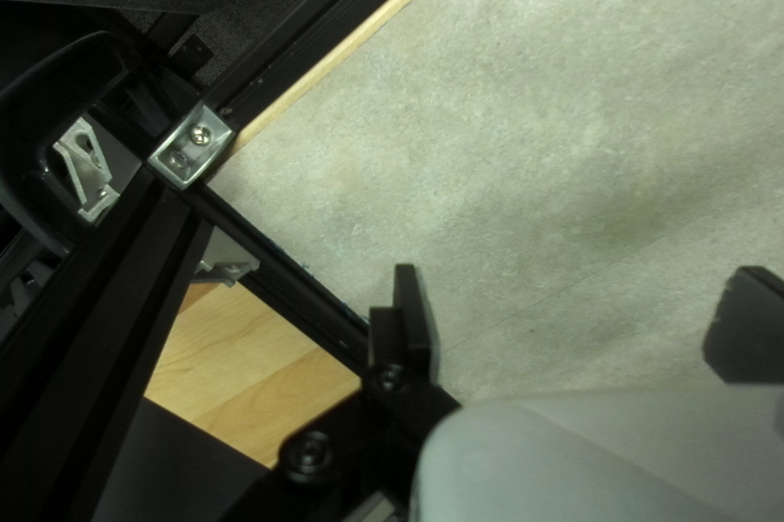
### In the real world, how long is the metal bracket at <198, 140> in centimetres?
3.4 cm end to end.

### Where along the depth axis is the metal bracket at <198, 140>, counting from the camera in centimetres?
The depth is 23.0 cm.

